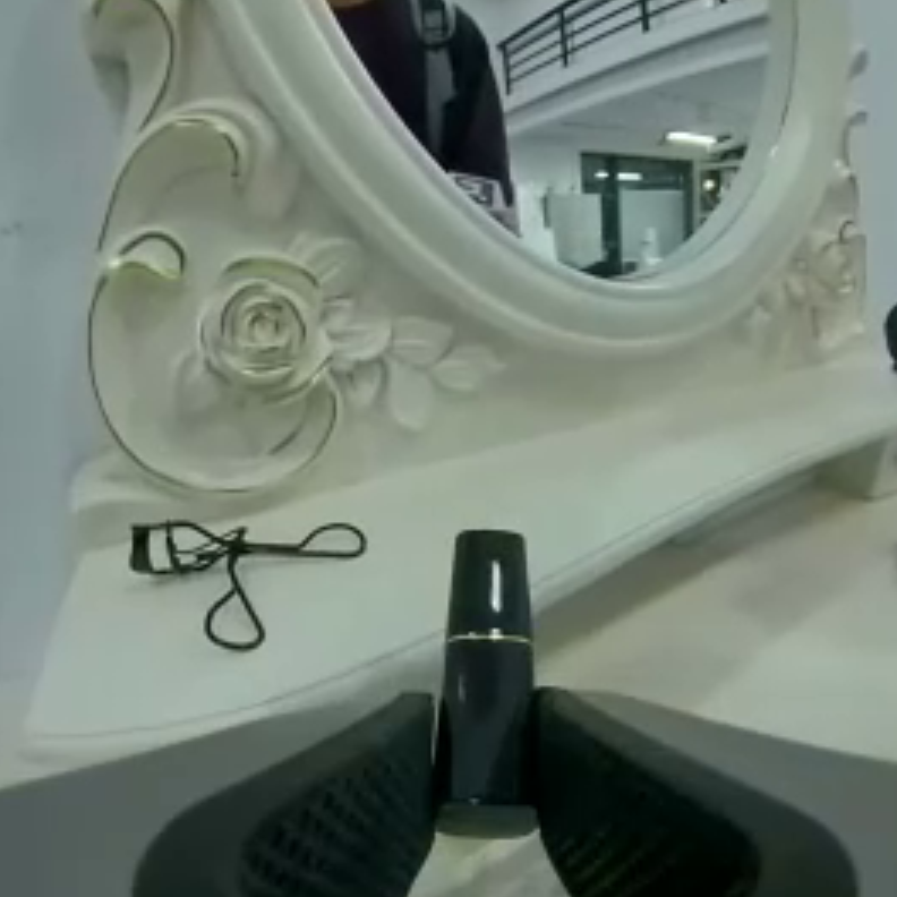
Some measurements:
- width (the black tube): 0.8in
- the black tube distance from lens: 4.3in
